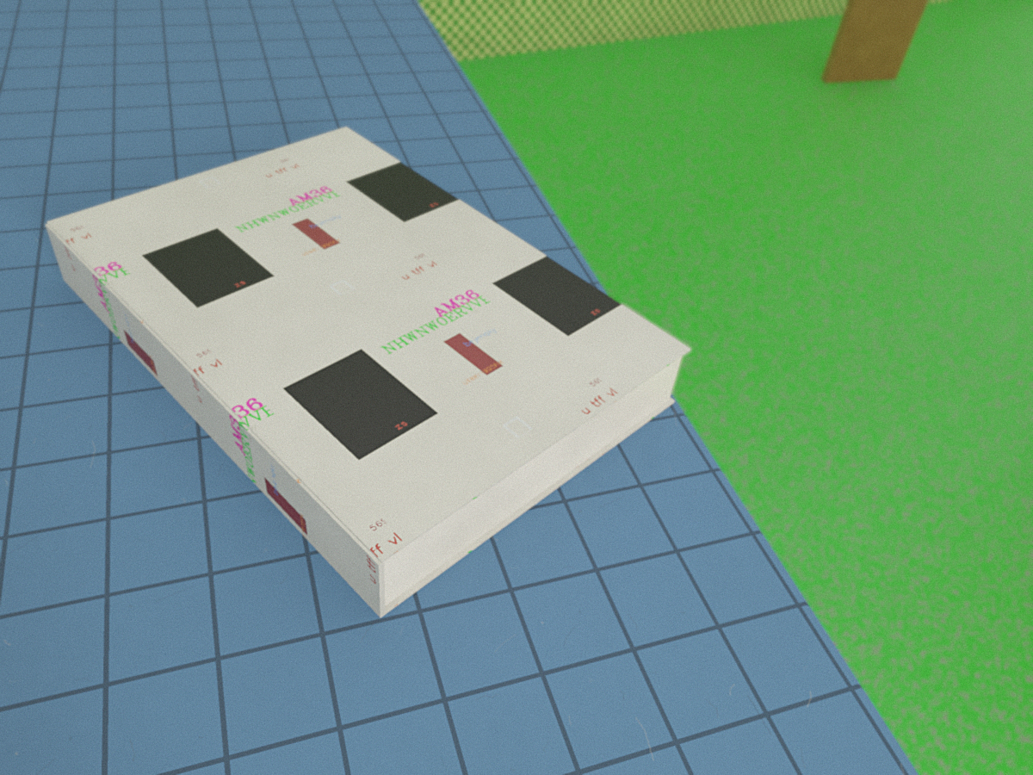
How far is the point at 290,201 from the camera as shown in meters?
0.395

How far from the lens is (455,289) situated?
0.357 meters

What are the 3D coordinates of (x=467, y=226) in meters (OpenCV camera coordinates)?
(-0.023, -0.075, 0.393)

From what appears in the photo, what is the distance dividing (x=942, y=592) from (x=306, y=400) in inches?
52.95

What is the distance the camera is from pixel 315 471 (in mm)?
278

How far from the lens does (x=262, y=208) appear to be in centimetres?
38.8

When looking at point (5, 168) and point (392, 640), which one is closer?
point (392, 640)

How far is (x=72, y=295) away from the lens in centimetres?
37.8

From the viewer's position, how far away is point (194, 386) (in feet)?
1.018

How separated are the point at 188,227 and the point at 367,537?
18.9cm

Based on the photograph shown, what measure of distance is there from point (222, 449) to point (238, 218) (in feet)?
0.385

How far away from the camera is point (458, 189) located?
47.5 cm

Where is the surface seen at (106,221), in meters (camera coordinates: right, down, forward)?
(-0.180, -0.073, 0.369)

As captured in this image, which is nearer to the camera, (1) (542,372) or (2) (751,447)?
(1) (542,372)

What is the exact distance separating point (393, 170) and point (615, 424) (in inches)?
7.22

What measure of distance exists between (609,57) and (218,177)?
8.807 ft

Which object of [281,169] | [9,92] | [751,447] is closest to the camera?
[281,169]

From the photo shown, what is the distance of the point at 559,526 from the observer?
30.9cm

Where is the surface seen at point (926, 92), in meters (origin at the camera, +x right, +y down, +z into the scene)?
(1.404, -1.009, 2.882)

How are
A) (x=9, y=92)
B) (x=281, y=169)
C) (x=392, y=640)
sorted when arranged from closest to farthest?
(x=392, y=640) < (x=281, y=169) < (x=9, y=92)

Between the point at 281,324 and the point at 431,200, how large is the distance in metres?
0.113

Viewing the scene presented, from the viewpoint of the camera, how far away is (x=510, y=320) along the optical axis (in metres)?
0.345

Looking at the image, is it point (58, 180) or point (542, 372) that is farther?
point (58, 180)
